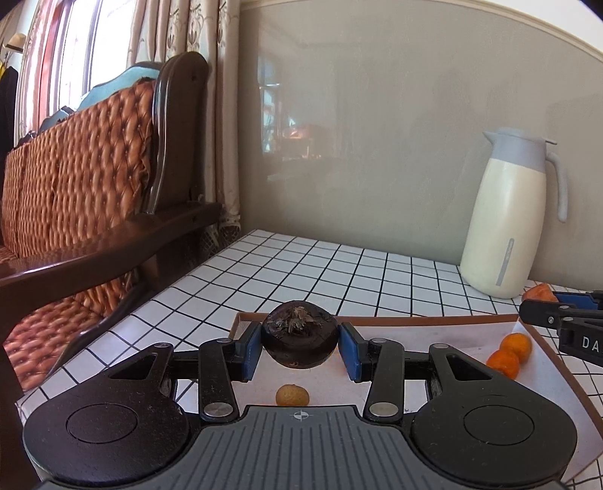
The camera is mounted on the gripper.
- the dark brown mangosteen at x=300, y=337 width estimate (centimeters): 3.8
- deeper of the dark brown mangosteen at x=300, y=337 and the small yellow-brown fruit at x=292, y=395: small yellow-brown fruit
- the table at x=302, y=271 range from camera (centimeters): 44.8
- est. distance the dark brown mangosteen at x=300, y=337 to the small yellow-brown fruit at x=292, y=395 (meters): 0.095
